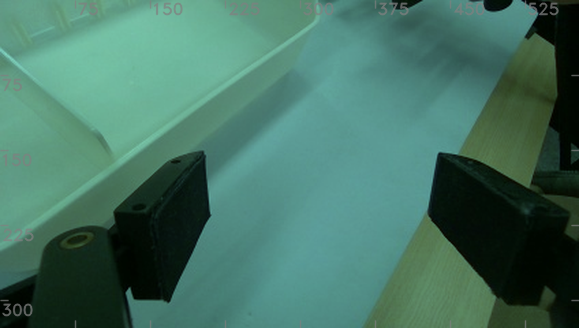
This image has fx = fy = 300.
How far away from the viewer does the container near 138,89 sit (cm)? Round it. 19
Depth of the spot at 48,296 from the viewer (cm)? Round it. 5
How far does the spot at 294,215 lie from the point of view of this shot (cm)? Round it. 18
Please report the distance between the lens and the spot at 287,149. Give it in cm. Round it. 20
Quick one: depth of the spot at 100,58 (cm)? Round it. 20
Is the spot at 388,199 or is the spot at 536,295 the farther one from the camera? spot at 388,199
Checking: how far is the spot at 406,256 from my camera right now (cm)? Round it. 20
